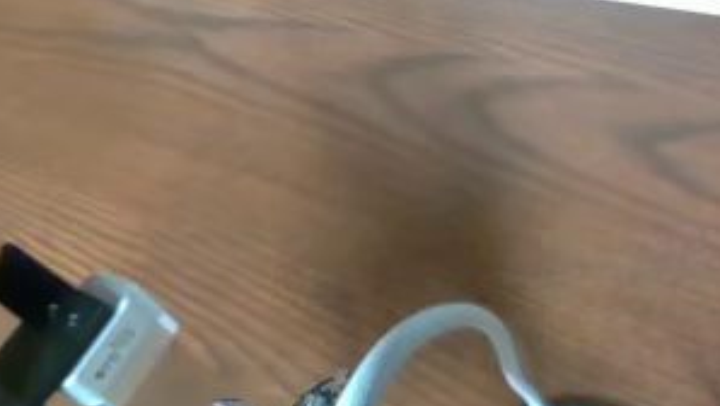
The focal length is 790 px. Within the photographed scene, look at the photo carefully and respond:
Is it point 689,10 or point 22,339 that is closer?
point 22,339

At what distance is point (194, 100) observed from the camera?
658mm

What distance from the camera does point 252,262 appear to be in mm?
572

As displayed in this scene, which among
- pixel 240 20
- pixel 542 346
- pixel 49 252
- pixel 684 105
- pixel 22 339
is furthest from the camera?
pixel 240 20

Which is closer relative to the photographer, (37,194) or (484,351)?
(484,351)

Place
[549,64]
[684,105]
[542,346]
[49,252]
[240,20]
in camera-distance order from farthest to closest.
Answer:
[240,20]
[49,252]
[549,64]
[684,105]
[542,346]

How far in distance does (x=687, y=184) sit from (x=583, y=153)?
64 mm

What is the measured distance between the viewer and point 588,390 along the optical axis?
1.543 feet

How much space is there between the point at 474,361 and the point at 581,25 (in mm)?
253

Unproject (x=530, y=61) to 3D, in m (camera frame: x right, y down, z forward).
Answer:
(0.119, -0.101, 0.576)

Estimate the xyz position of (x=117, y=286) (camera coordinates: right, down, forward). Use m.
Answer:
(-0.081, 0.028, 0.255)

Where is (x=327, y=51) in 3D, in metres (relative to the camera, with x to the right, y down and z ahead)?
(-0.028, -0.122, 0.637)

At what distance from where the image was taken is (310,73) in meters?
0.632

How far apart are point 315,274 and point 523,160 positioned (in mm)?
161

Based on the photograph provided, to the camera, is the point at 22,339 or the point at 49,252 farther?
the point at 49,252

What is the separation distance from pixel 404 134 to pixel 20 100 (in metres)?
0.392

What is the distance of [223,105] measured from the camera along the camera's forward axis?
64.6cm

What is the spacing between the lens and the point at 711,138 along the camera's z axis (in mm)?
514

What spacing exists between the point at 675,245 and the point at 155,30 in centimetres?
47.3

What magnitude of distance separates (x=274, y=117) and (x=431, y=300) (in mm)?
204

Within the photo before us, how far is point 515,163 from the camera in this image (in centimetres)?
54.5

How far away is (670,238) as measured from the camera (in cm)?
49.5

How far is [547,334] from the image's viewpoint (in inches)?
19.31
